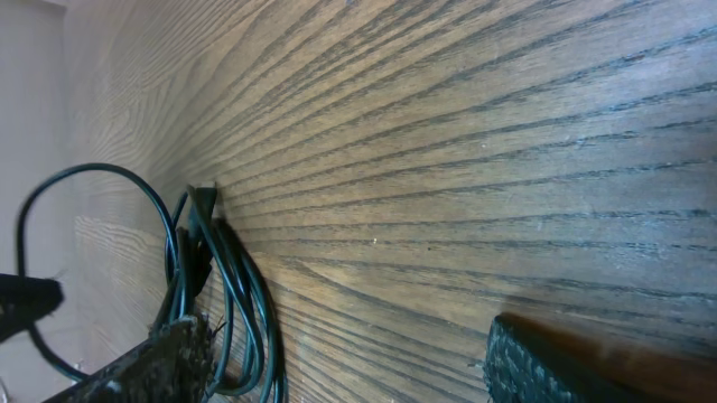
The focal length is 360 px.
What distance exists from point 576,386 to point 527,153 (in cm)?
5.2

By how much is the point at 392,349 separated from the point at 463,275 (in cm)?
4.1

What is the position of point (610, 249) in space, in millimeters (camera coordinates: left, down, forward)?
(-55, 11, 78)

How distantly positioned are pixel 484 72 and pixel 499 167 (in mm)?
26

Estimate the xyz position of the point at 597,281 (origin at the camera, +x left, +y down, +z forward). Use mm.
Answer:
(-54, 18, 80)

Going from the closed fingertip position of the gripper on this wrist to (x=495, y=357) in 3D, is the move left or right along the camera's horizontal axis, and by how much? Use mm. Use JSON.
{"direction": "right", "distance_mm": 36}

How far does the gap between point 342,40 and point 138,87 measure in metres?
0.28

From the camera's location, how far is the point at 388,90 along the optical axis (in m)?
0.12

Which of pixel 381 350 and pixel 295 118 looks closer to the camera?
pixel 381 350

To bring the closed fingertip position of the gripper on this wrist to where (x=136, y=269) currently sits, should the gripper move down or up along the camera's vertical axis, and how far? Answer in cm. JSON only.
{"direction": "down", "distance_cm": 3.8}

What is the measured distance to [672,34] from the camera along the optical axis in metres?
0.07

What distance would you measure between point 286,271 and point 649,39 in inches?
5.87

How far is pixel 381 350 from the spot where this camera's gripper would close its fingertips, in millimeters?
40

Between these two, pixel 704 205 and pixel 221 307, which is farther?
pixel 221 307

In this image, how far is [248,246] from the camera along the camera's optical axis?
195mm

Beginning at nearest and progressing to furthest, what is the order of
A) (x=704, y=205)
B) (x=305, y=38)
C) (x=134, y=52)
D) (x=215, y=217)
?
(x=704, y=205) < (x=305, y=38) < (x=215, y=217) < (x=134, y=52)

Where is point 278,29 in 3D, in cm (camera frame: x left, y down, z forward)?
(3.5, -7.7, 16.4)

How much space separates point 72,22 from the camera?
605 mm

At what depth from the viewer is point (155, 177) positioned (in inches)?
12.25

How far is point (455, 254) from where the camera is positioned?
10.5cm

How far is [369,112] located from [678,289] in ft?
0.31

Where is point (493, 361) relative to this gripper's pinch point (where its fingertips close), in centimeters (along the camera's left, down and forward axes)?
(-3.6, 0.7, -0.1)

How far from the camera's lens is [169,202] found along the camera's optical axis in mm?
285

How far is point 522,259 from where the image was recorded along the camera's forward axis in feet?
0.30

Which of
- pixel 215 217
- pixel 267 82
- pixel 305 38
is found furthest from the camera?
pixel 215 217

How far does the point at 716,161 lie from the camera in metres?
0.07

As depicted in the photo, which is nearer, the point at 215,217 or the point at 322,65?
the point at 322,65
